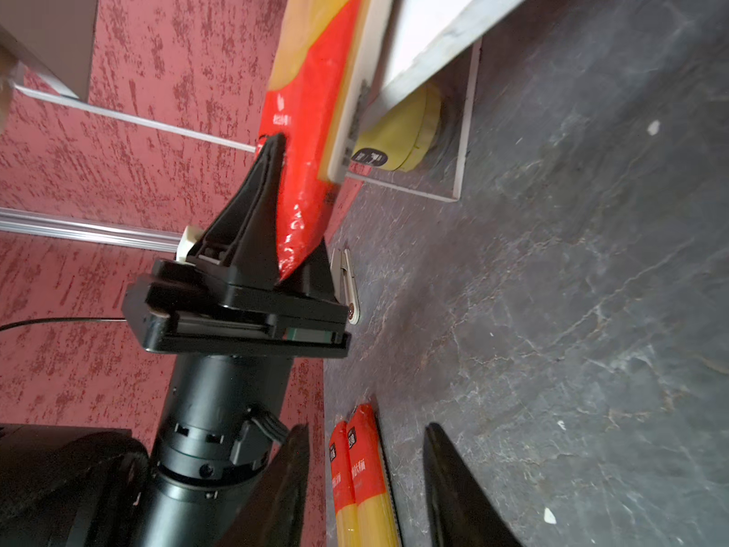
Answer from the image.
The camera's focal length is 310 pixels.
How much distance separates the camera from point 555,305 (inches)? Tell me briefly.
In camera coordinates, point 555,305 has a depth of 8.8 inches.
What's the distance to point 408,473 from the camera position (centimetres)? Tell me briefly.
The distance from the camera to point 408,473 is 36.5 centimetres.
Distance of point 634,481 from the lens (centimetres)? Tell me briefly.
Measured from the camera, point 634,481 is 17.4 centimetres away.
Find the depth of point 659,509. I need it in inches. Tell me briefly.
In this image, the depth of point 659,509 is roughly 6.5 inches.
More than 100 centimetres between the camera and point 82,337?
no
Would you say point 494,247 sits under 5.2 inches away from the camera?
no
